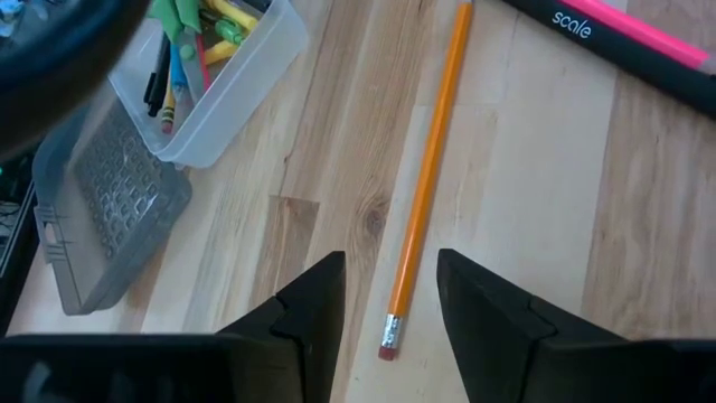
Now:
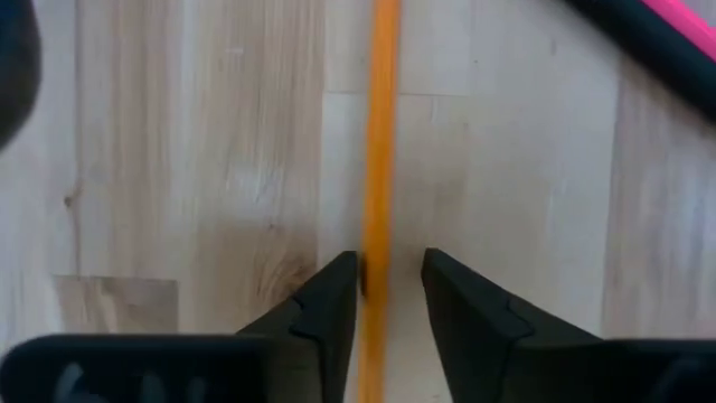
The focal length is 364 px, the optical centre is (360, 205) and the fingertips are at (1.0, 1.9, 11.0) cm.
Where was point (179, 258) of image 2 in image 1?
[324, 190]
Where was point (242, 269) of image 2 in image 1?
[351, 199]
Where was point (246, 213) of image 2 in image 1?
[361, 168]
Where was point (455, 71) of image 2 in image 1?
[493, 89]
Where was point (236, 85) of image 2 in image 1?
[371, 103]
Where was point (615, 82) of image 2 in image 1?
[612, 91]
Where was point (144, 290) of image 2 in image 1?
[303, 206]
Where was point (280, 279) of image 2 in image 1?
[369, 206]
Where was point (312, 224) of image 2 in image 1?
[393, 177]
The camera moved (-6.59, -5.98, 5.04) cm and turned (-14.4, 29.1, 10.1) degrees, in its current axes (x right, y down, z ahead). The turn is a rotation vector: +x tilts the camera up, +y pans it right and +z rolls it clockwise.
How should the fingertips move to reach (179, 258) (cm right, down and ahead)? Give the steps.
Match in image 1: (324, 190)
Lens distortion: small
With the camera's turn undone = (324, 190) rotated by (14.4, -29.1, -10.1) degrees = (88, 108)
Disparity in y = 108 - 258 = -150 px
Pixels from centre = 108 - 205 = -97 px
Depth = (focal length * move down - pixels from centre * move ahead) / disparity = (364 * (-5.98) - (-97) * 5.04) / (-150) = (-2176.72 - (-488.88)) / (-150) = -1687.84 / (-150) = 11.3 cm
Right of the camera = (x - centre x) * depth / focal length = (179 - 360) * 11.3 / 364 = -5.6 cm
Down from the camera = (y - centre y) * depth / focal length = (258 - 205) * 11.3 / 364 = 1.6 cm
From the fingertips = (right, down, depth) - fingertips = (-5.6, 1.6, 11.3) - (1.0, 1.9, 11.0) = (-6.6, -0.3, 0.3) cm
Between the fingers? no
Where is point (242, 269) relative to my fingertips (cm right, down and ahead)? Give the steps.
Match in image 1: (351, 199)
Lens distortion: small
With the camera's turn undone = (351, 199) rotated by (14.4, -29.1, -10.1) degrees = (130, 116)
Disparity in y = 116 - 269 = -153 px
Pixels from centre = 116 - 205 = -89 px
Depth = (focal length * move down - pixels from centre * move ahead) / disparity = (364 * (-5.98) - (-89) * 5.04) / (-153) = (-2176.72 - (-448.56)) / (-153) = -1728.16 / (-153) = 11.3 cm
Right of the camera = (x - centre x) * depth / focal length = (242 - 360) * 11.3 / 364 = -3.7 cm
Down from the camera = (y - centre y) * depth / focal length = (269 - 205) * 11.3 / 364 = 2.0 cm
From the fingertips = (right, down, depth) - fingertips = (-3.7, 2.0, 11.3) - (1.0, 1.9, 11.0) = (-4.7, 0.1, 0.3) cm
Between the fingers? maybe
